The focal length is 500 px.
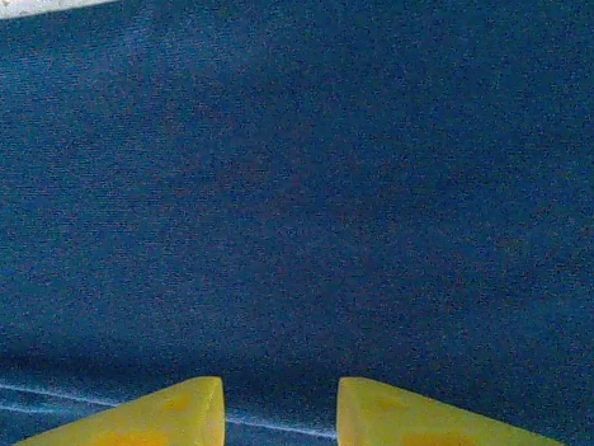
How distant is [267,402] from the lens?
0.491 feet

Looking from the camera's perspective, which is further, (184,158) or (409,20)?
(184,158)

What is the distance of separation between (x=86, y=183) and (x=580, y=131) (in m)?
0.127

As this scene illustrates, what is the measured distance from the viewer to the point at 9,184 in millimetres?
148

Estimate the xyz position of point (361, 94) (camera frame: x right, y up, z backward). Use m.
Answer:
(0.015, 0.030, -0.117)

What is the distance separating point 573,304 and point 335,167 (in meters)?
0.066

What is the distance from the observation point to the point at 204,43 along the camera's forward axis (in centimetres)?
12.0

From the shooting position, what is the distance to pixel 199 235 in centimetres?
13.9

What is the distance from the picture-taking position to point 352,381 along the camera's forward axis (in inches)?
3.39

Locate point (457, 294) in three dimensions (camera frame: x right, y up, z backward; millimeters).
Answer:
(40, -18, -128)

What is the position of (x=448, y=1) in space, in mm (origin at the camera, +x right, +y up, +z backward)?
(32, 47, -106)

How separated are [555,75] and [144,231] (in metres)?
0.111

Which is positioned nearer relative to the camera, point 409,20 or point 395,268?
point 409,20

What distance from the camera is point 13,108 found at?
138 mm

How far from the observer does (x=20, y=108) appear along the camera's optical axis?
0.451 feet

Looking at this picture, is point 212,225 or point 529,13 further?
point 212,225

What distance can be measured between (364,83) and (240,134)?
0.110ft

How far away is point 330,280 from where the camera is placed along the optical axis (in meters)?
0.135

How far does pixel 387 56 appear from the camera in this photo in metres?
0.112

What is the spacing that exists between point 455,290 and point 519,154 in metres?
0.037

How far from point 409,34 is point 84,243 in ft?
0.357
